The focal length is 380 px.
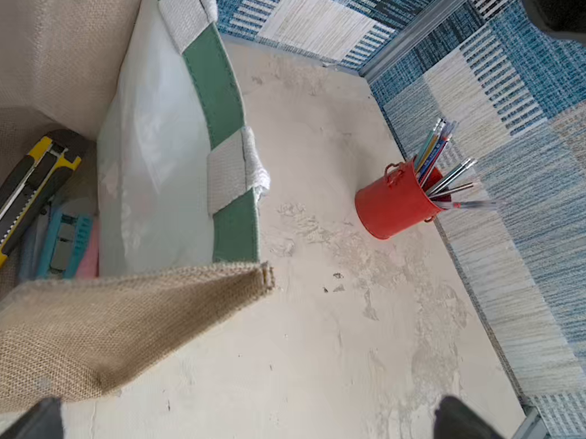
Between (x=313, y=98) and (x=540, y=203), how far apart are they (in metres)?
0.460

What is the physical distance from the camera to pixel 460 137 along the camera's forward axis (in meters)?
0.848

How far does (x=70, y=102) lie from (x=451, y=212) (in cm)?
77.6

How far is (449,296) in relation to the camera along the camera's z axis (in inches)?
29.23

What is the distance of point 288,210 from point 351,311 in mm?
159

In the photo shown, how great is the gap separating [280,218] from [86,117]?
0.916 ft

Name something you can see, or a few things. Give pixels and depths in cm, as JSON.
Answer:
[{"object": "yellow-and-black art knife", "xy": [26, 197], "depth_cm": 29.8}, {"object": "red pen cup", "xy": [397, 206], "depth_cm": 62.5}]

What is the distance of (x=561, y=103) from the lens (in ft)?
2.382

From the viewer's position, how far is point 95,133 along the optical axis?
0.344 metres

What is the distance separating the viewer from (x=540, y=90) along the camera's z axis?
29.33 inches

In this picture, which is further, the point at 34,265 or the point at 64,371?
the point at 34,265

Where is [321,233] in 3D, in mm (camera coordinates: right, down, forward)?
(39, 18, 577)

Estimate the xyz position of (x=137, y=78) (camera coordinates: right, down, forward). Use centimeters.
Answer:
(-11.1, -9.3, 25.3)

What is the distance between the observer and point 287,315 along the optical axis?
474 mm

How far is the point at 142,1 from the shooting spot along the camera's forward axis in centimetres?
24.5

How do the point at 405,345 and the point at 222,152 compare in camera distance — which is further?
the point at 405,345

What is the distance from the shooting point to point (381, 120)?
33.86 inches

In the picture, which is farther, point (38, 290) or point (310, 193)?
point (310, 193)
